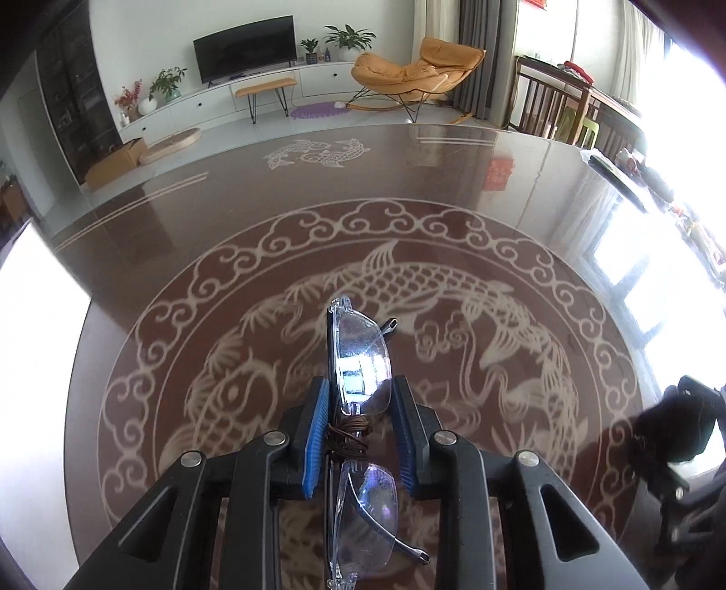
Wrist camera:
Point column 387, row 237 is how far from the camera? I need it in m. 0.189 m
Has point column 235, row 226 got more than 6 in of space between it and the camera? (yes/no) yes
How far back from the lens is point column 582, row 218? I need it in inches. 8.5 in
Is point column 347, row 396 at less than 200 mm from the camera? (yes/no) yes
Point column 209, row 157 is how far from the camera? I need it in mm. 298 mm
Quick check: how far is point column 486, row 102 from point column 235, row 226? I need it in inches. 99.3 in
